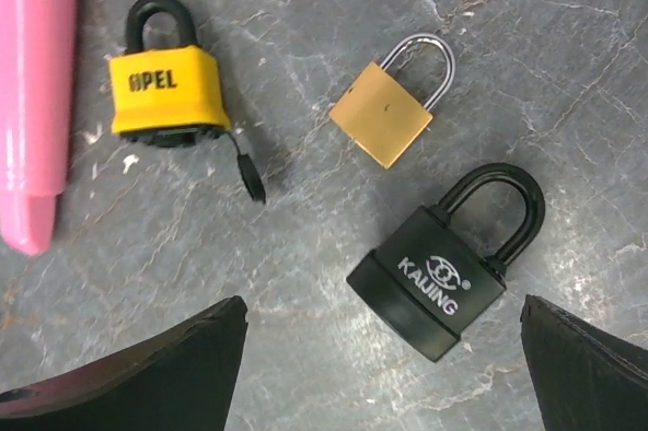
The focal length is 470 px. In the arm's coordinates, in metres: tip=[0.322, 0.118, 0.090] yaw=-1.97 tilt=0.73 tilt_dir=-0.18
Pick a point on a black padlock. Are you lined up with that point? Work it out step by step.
Black padlock: at (421, 279)
Going straight down, the gripper lands at: (409, 270)
Gap right in the image ≈ 0.005 m
Gap up in the image ≈ -0.003 m
Image right, in the arm's axes = (cos(yaw), sin(yaw)) = (cos(-1.97), sin(-1.97)) = (-0.389, -0.921)
Image up, in the arm's axes = (-sin(yaw), cos(yaw)) = (0.921, -0.389)
Move = gap right × image right + gap up × image up = 0.005 × (-0.389, -0.921) + (-0.003) × (0.921, -0.389) = (-0.005, -0.003) m
New position = tip + move = (0.322, 0.118) + (-0.005, -0.003) = (0.317, 0.115) m
Length of the move = √((-0.005)² + (-0.003)²) = 0.006 m
Lined up (within 0.02 m)? 0.006 < 0.02, so yes
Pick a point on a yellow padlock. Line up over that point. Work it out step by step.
Yellow padlock: at (380, 115)
Going straight down, the gripper lands at: (409, 270)
Gap right in the image ≈ -0.015 m
Gap up in the image ≈ 0.066 m
Image right, in the arm's axes = (cos(yaw), sin(yaw)) = (cos(-1.97), sin(-1.97)) = (-0.389, -0.921)
Image up, in the arm's axes = (-sin(yaw), cos(yaw)) = (0.921, -0.389)
Move = gap right × image right + gap up × image up = -0.015 × (-0.389, -0.921) + 0.066 × (0.921, -0.389) = (0.067, -0.012) m
New position = tip + move = (0.322, 0.118) + (0.067, -0.012) = (0.389, 0.106) m
Length of the move = √(0.067² + (-0.012)²) = 0.068 m
Lined up before moving (within 0.02 m)? 0.068 ≥ 0.02, so no
